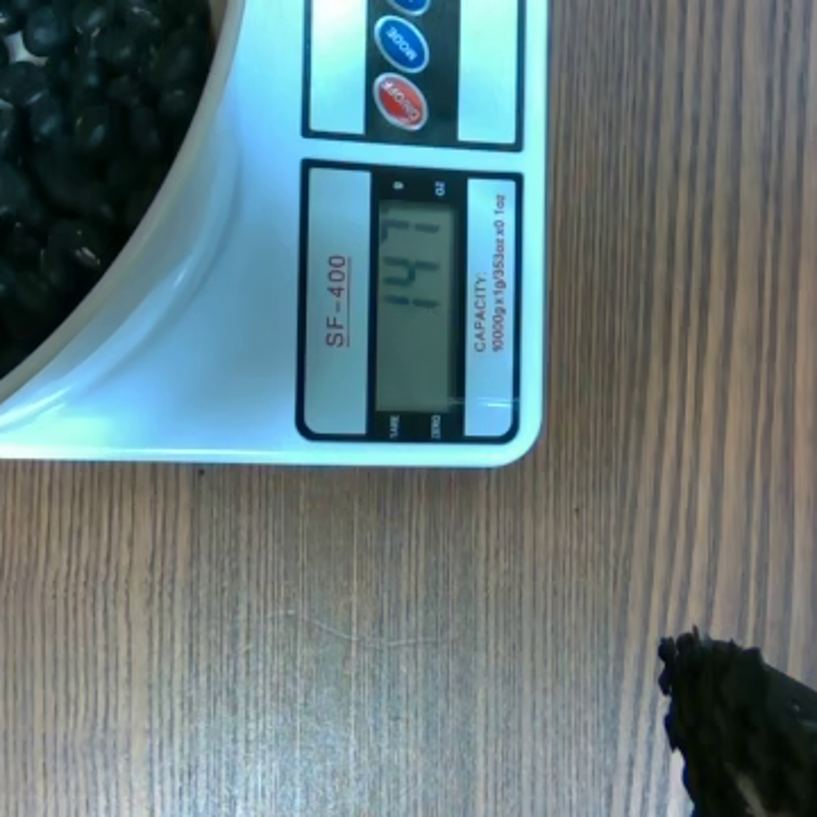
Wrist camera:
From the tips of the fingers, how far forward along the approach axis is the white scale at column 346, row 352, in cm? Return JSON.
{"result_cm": 9.6}
